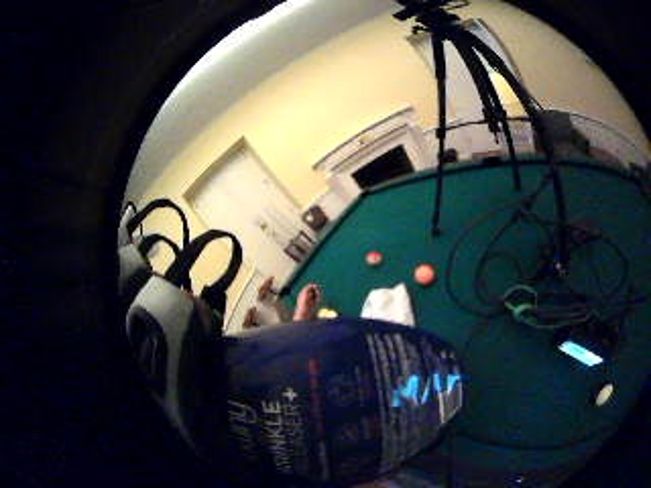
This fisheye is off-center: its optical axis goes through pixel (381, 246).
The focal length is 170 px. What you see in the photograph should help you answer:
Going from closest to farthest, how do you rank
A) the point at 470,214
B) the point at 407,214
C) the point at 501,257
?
the point at 501,257, the point at 470,214, the point at 407,214

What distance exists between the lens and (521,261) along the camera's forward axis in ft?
1.135

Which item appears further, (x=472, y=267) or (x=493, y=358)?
(x=472, y=267)

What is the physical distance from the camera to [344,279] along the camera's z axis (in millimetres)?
742

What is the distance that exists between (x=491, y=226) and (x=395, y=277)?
379 millimetres

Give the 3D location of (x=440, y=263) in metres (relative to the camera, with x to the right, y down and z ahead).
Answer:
(0.186, 0.054, 0.509)

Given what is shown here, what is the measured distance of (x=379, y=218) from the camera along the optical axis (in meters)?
0.983

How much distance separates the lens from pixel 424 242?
617mm

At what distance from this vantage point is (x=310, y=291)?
0.559 meters

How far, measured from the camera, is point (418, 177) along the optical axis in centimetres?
103.0

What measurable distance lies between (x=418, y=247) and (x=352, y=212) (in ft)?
2.867

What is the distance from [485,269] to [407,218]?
0.472m

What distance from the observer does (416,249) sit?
0.619 meters

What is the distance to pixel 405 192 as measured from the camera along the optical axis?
104.2 cm

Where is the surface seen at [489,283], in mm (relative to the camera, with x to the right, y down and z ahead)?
(281, 98, 370)

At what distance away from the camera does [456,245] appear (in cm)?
51.7

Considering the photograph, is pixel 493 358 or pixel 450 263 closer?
pixel 493 358

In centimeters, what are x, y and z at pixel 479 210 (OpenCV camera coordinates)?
(37.3, -13.8, 56.2)

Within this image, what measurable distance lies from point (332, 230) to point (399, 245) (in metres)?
0.740

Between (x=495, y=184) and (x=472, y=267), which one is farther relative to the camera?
(x=495, y=184)

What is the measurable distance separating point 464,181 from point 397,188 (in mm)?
541

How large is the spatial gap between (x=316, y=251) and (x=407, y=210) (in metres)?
0.731

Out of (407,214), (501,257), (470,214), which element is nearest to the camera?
(501,257)
